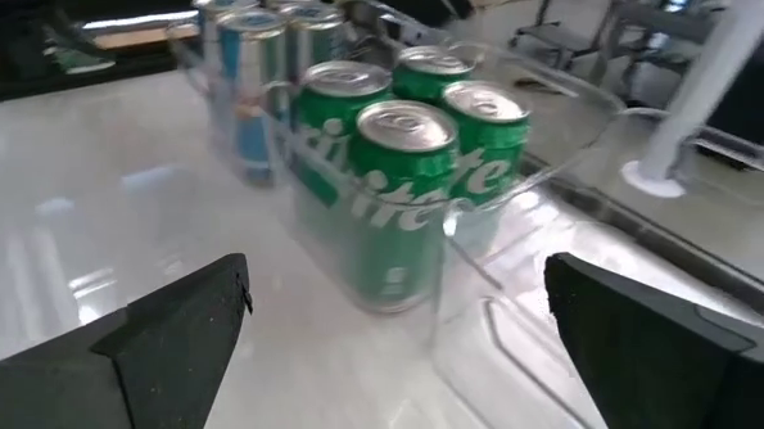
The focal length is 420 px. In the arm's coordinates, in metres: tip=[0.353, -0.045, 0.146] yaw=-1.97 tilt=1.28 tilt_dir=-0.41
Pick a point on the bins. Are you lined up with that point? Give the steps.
Bins: at (399, 275)
Spot straight below the gripper: below the picture
Error right in the picture ~ 0.022 m
Error up in the picture ~ 0.108 m
Picture right, in the arm's axes = (cos(yaw), sin(yaw)) = (cos(-1.97), sin(-1.97)) = (-0.389, -0.921)
Picture up, in the arm's axes = (-sin(yaw), cos(yaw)) = (0.921, -0.389)
Move = error right * picture right + error up * picture up = 0.022 * (-0.389, -0.921) + 0.108 * (0.921, -0.389) = (0.091, -0.062) m
Target = tip + move = (0.353, -0.045) + (0.091, -0.062) = (0.444, -0.107) m
Length of the move = sqrt(0.091**2 + (-0.062)**2) = 0.110 m
Lined up (within 0.02 m)? 0.110 >= 0.02, so no
